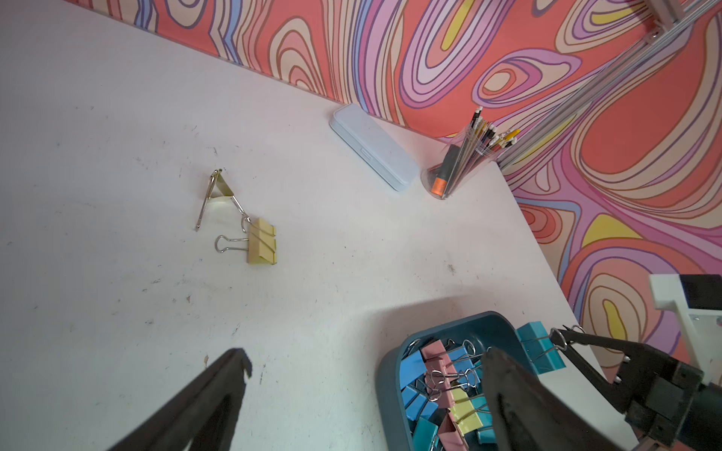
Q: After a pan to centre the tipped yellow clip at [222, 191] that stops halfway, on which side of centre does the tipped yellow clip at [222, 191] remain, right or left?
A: left
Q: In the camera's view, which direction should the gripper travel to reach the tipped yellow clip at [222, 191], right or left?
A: left
